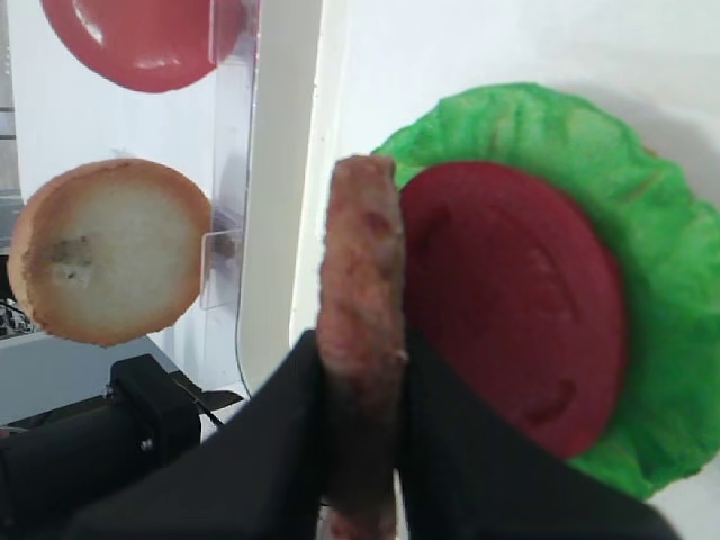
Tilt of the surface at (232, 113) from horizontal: 0 deg
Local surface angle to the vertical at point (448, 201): 89 deg
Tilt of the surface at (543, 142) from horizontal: 4 deg
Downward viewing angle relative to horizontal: 41 deg
